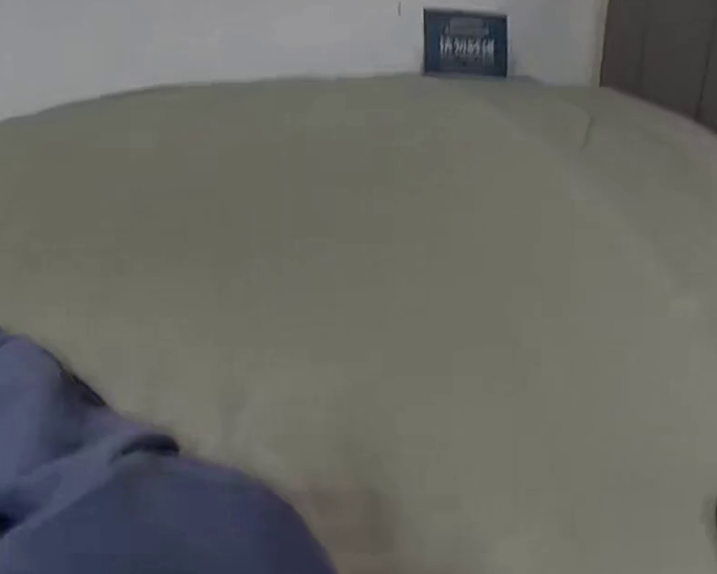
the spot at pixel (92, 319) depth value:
315 mm
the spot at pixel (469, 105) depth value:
766 mm
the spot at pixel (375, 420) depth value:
264 mm
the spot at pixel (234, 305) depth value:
334 mm
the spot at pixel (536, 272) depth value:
385 mm
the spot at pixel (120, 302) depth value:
332 mm
